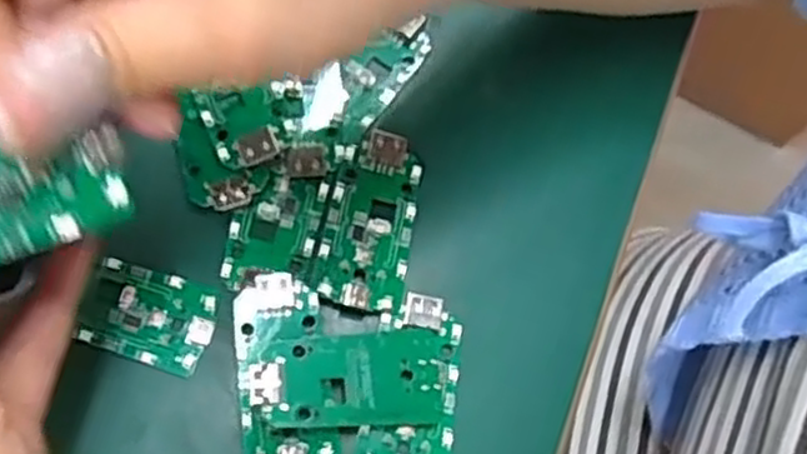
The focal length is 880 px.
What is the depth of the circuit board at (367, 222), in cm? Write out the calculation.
Endpoints: (384, 131), (356, 316)
True size ≈ 6.5 cm
Apparent size = sqrt((384 - 356)^2 + (316 - 131)^2) = 187 px
Distance = focal length * true size / apparent size = 880 * 6.5 / 187 = 30.6 cm
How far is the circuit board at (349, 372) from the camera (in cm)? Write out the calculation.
Endpoints: (244, 389), (453, 384)
True size ≈ 6.9 cm
Apparent size = sqrt((453 - 244)^2 + (389 - 384)^2) = 209 px
Distance = focal length * true size / apparent size = 880 * 6.9 / 209 = 29.1 cm
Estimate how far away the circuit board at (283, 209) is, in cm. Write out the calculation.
Endpoints: (319, 146), (233, 289)
True size ≈ 5.8 cm
Apparent size = sqrt((319 - 233)^2 + (289 - 146)^2) = 167 px
Distance = focal length * true size / apparent size = 880 * 5.8 / 167 = 30.6 cm
